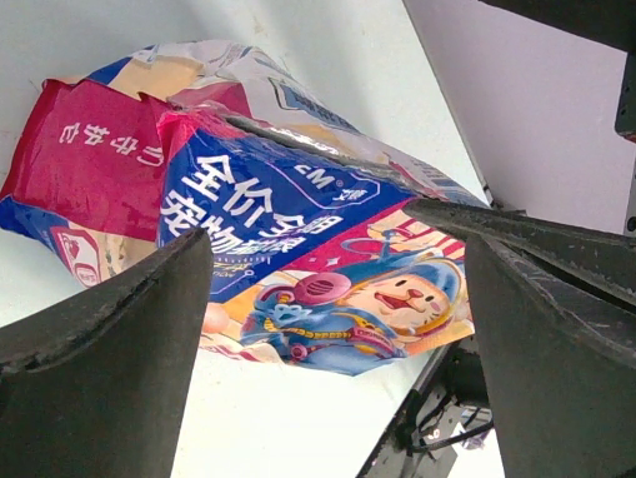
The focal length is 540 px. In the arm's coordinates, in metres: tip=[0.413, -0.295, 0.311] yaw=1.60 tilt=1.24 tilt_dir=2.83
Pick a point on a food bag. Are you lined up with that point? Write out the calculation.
Food bag: at (175, 143)
Going straight down, the gripper lands at: (25, 276)
Offset right in the image ≈ -0.001 m
Offset up in the image ≈ 0.049 m
Image right, in the arm's axes = (cos(yaw), sin(yaw)) = (cos(1.60), sin(1.60)) = (-0.029, 1.000)
Image up, in the arm's axes = (-sin(yaw), cos(yaw)) = (-1.000, -0.029)
Move = offset right × image right + offset up × image up = -0.001 × (-0.029, 1.000) + 0.049 × (-1.000, -0.029) = (-0.049, -0.002) m
Goal = tip + move = (0.413, -0.295) + (-0.049, -0.002) = (0.364, -0.297) m
Distance to move = √((-0.049)² + (-0.002)²) = 0.049 m
Lined up (within 0.02 m)? 0.049 ≥ 0.02, so no
